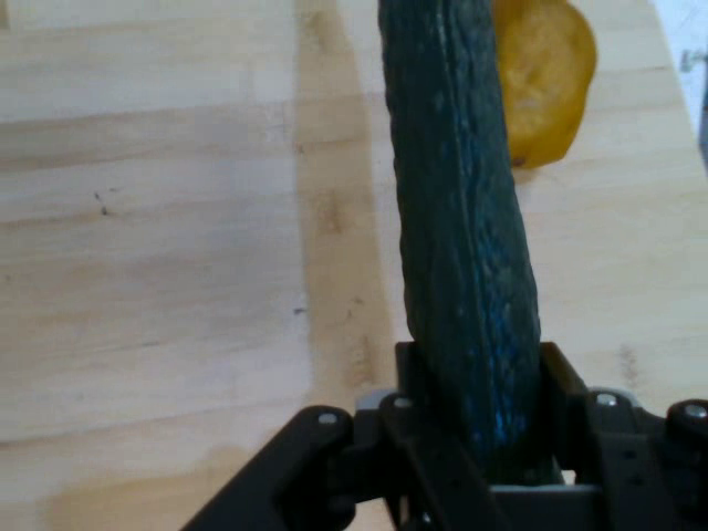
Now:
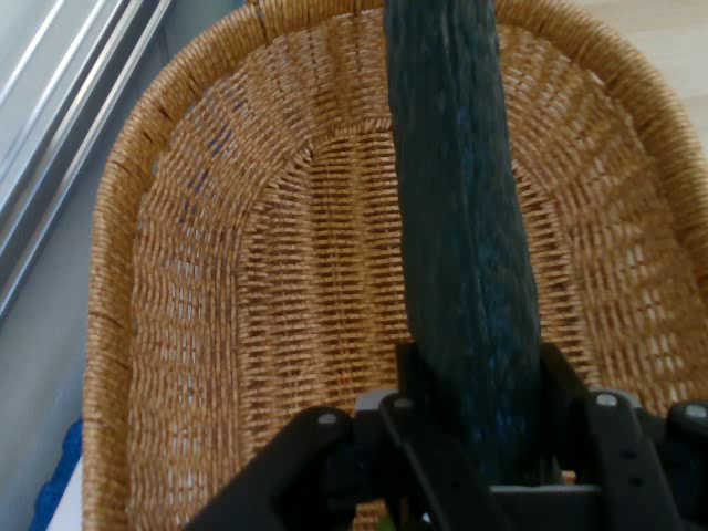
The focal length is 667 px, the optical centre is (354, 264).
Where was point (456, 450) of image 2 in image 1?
on the gripper
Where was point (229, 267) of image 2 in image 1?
out of view
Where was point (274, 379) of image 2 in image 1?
out of view
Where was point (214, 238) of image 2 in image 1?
out of view
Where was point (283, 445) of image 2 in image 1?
on the gripper
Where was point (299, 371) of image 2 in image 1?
out of view
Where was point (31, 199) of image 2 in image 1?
out of view
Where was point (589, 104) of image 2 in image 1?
out of view
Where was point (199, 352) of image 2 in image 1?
out of view
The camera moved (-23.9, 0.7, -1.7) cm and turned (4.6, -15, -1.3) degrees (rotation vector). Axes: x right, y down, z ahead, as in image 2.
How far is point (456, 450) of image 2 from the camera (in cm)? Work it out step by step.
Match in image 1: it moves with the camera, so can't triangulate
Depth ≈ 11.4 cm
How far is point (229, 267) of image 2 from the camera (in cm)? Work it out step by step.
Match in image 1: out of view, so can't triangulate
Depth ≈ 32.8 cm
